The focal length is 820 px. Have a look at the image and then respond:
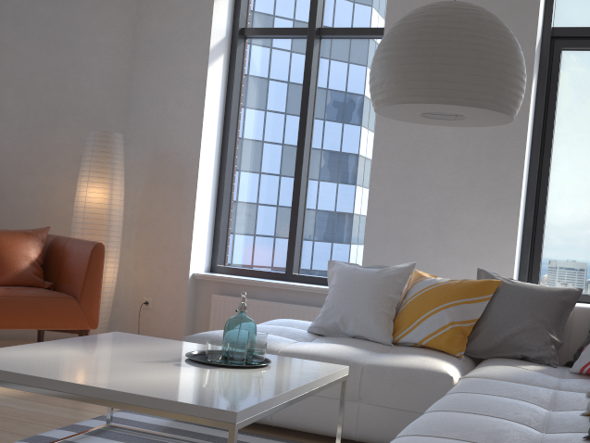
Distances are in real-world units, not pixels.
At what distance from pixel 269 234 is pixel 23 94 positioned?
206 centimetres

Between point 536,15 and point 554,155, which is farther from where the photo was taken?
point 554,155

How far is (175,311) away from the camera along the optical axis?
19.8 ft

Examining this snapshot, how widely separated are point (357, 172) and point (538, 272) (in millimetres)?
1485

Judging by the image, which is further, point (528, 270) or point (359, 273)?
point (528, 270)

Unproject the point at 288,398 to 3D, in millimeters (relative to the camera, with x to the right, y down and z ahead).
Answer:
(-21, 575, 2645)

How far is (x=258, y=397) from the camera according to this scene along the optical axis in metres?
2.50

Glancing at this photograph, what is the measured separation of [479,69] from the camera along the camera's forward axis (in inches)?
115

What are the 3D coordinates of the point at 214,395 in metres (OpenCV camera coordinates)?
(-0.24, 0.52, 2.46)

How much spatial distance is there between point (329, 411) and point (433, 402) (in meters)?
0.48

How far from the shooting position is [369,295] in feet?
14.2

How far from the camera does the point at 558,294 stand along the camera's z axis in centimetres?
415

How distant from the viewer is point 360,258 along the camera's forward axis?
6.06m

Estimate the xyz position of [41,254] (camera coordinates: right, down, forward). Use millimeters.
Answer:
(-1623, 211, 5242)

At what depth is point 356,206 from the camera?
6.09 meters

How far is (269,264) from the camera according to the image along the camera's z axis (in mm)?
6304

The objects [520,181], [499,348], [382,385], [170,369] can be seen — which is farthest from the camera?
[520,181]

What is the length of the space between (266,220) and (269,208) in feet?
0.30

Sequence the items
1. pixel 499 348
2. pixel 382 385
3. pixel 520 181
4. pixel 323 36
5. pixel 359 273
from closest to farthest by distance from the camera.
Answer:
pixel 382 385
pixel 499 348
pixel 359 273
pixel 520 181
pixel 323 36

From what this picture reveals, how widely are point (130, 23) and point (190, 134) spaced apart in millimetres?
1001

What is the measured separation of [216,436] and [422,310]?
1.25m

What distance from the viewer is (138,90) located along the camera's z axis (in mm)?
6246

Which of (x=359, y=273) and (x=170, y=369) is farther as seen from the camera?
(x=359, y=273)
